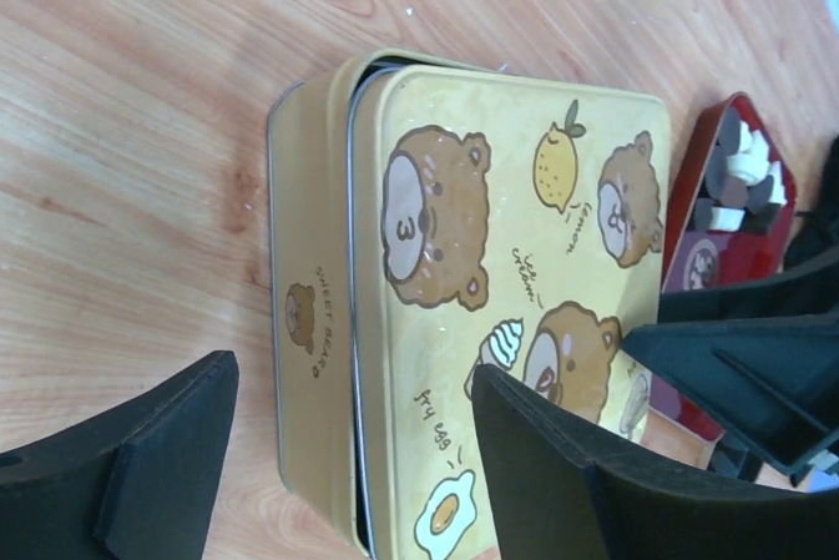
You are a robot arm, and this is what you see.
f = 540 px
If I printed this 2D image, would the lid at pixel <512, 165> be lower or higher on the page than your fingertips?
The lid at pixel <512, 165> is higher in the 2D image.
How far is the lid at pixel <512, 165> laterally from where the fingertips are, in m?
0.056 m right, roughly.
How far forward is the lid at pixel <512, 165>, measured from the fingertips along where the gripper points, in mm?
Roughly 84 mm ahead of the tips.
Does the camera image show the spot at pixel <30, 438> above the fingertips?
No.
